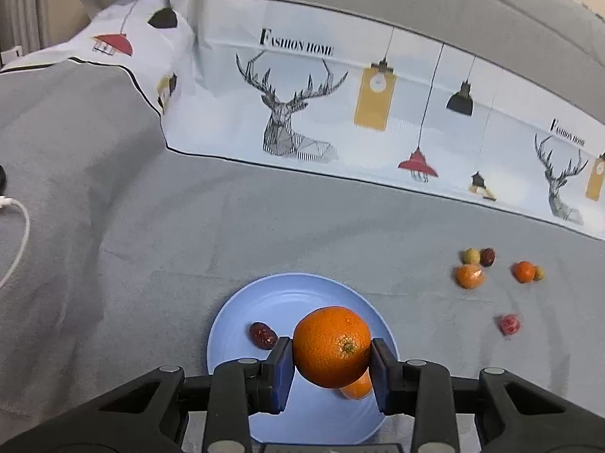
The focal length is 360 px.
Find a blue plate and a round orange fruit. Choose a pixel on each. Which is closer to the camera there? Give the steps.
Blue plate: pixel (315, 416), depth ≈ 32.9 cm
Round orange fruit: pixel (332, 338), depth ≈ 13.9 cm
Comparison: 13.9 < 32.9
Answer: round orange fruit
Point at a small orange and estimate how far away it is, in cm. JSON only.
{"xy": [524, 271], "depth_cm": 52.6}
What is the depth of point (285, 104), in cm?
56.7
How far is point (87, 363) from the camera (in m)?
0.282
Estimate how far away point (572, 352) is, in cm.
46.5
